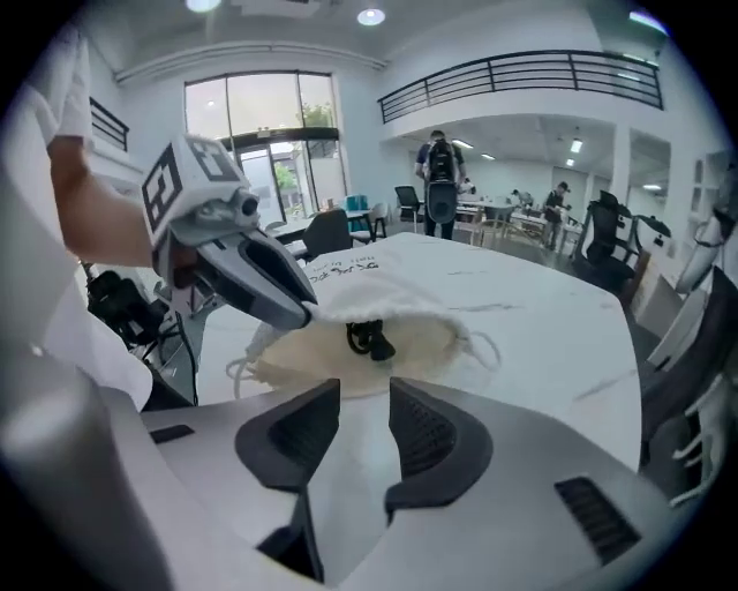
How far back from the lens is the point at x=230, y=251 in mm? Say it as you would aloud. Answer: one hundred twenty millimetres
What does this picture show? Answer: A hand-held gripper with a marker-covered cube holds the edge of a cream cloth bag with a black object in its opening, while another gripper's black-tipped jaws face the bag on a white table in a large room with people in the background.
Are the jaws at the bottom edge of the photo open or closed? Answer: They are open, with a gap between the two black tips.
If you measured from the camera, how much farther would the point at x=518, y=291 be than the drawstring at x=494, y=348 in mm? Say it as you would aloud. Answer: eighty-six millimetres
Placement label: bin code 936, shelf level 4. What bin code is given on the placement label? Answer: The bin code is 936.
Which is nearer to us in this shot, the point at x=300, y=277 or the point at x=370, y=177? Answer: the point at x=300, y=277
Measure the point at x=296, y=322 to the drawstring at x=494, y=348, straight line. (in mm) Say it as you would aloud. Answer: two hundred thirty-one millimetres
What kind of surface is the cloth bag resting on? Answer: It is resting on a white table with faint marble-like veins.
